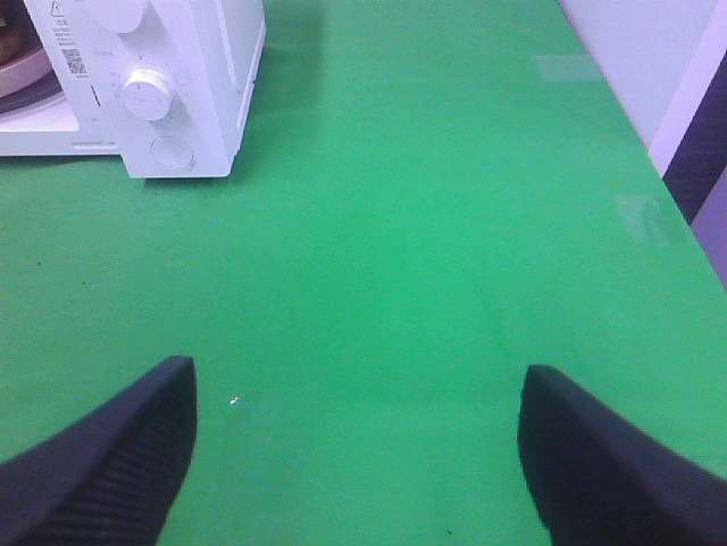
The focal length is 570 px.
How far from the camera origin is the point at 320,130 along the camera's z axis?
593 millimetres

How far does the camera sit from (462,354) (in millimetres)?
414

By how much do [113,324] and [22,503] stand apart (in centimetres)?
39.7

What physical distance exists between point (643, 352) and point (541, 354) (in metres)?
0.074

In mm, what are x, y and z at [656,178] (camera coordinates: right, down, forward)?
(277, -70, 544)

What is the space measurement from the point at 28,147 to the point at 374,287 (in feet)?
1.153

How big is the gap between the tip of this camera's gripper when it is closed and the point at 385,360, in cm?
29.4

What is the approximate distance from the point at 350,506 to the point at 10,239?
14.46 inches

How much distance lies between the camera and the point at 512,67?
676 millimetres

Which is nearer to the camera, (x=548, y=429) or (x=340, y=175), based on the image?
(x=548, y=429)

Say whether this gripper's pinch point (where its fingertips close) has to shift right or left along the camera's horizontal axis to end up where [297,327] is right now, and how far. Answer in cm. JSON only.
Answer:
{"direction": "left", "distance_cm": 5.1}

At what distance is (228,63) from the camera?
50.5cm

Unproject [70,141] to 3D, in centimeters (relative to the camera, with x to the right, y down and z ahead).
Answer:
(-26.8, -10.1, 52.4)

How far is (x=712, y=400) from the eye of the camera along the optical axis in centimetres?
38.8

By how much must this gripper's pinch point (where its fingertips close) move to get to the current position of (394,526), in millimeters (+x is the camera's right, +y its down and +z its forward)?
(18, 130, 218)

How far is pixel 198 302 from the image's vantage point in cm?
44.6

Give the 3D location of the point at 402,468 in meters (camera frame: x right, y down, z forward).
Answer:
(0.024, 0.136, 0.360)

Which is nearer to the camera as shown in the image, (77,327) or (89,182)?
(77,327)

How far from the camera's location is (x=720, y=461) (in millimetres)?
361

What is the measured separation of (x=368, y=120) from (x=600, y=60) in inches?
11.59

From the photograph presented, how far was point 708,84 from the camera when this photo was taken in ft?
1.702

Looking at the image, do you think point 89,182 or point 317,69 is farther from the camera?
point 317,69

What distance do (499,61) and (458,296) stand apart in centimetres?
36.5

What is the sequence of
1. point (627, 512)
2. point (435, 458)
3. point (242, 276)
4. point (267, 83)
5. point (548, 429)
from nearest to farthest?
point (627, 512) → point (548, 429) → point (435, 458) → point (242, 276) → point (267, 83)

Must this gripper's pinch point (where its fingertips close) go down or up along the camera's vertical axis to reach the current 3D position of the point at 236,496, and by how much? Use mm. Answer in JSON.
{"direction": "down", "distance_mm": 118}

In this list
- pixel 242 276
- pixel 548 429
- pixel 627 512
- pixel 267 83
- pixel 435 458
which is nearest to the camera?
pixel 627 512

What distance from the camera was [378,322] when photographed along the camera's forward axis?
43.2 cm
